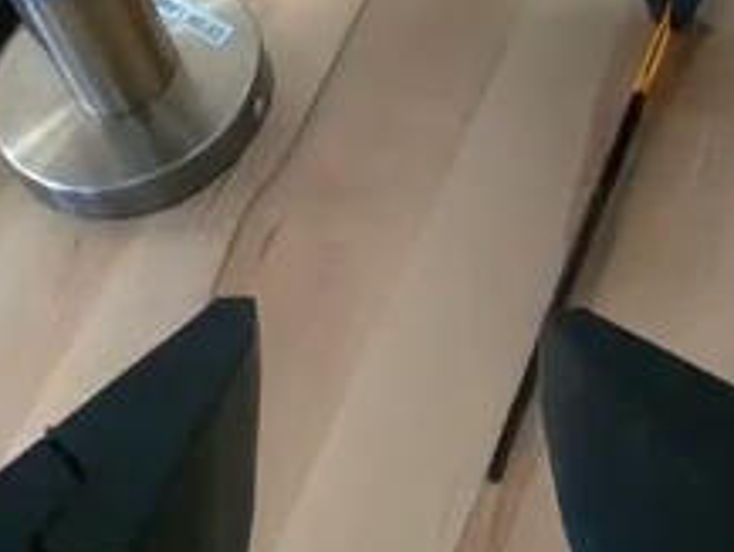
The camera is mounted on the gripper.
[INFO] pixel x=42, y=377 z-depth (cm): 33.5
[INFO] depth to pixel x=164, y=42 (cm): 35.1
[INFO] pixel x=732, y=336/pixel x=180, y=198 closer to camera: pixel x=732, y=336
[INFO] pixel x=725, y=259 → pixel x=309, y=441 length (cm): 12.9
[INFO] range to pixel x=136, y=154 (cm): 34.9
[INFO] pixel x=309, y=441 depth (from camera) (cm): 31.2
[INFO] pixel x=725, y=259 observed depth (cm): 32.0
